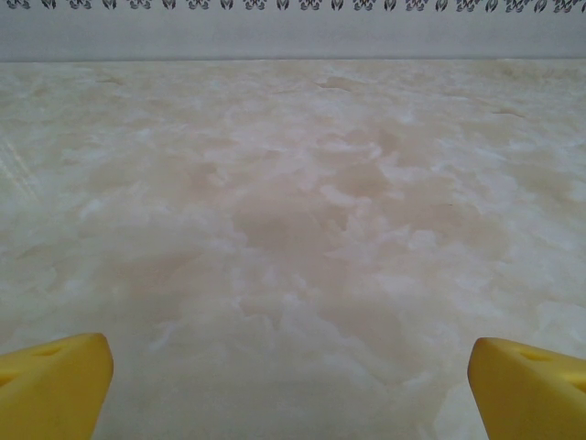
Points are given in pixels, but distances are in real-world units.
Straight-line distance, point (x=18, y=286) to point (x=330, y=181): 193 mm.
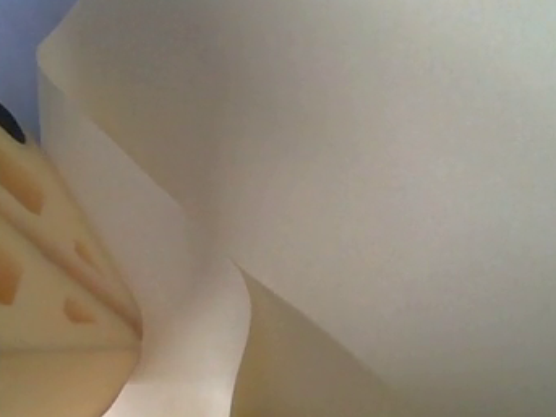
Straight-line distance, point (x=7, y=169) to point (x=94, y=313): 25 mm.
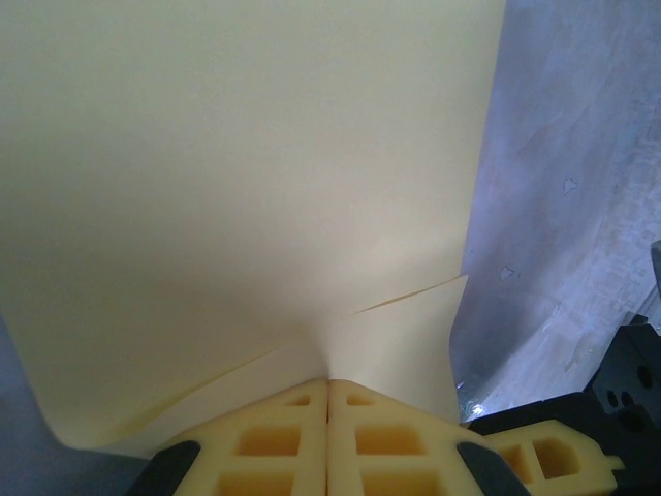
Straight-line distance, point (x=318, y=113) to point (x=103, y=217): 38 mm.
